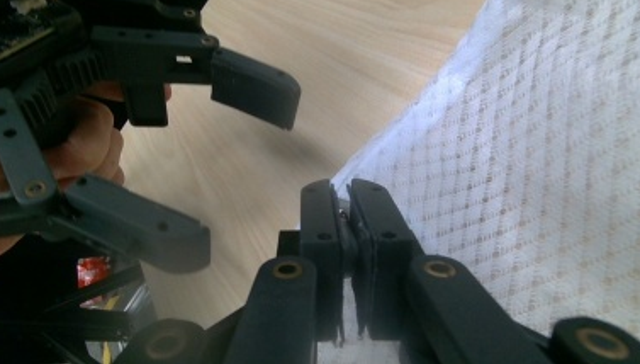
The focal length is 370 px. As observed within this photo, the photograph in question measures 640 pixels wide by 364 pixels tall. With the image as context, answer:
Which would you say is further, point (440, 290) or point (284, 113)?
point (284, 113)

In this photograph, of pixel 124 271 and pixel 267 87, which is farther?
pixel 124 271

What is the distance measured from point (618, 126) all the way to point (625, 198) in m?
0.02

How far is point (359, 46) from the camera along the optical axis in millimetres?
202

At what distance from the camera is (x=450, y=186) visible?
0.475ft

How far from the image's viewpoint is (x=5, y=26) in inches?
4.89

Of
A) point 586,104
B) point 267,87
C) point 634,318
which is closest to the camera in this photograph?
point 634,318

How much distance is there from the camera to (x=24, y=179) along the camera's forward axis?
0.10 meters

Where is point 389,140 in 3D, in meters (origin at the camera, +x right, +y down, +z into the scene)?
(0.030, -0.018, 0.164)

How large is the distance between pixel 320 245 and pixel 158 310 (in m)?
0.20

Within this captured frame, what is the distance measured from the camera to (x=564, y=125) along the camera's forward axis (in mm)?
123

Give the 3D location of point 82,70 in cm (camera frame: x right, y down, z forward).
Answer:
(-9.2, -4.3, 14.0)

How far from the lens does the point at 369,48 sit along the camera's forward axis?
0.647 ft

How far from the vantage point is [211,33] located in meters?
0.32

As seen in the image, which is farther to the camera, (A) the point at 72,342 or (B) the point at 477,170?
(A) the point at 72,342

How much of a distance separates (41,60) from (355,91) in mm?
135

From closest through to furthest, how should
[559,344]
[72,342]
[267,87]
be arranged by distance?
[559,344] < [267,87] < [72,342]

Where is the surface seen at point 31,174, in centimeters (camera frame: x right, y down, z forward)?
(-8.3, -0.2, 10.3)

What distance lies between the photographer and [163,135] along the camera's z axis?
1.014 feet

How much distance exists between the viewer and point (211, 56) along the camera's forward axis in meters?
0.16

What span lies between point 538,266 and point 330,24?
6.80 inches

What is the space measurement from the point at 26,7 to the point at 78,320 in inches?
57.17

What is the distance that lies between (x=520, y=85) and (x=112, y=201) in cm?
14.2
